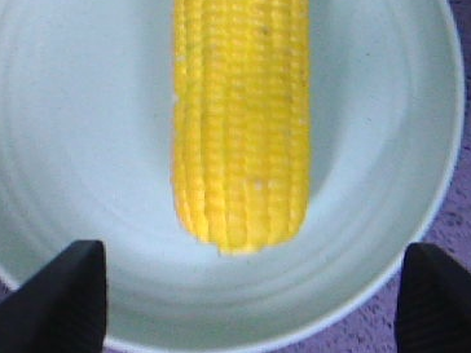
If I wanted my jaws lined up with the plate, how far would I slide sideways? Tell me briefly. -> To be in line with the plate, the fingertips should slide 7.6 centimeters left.
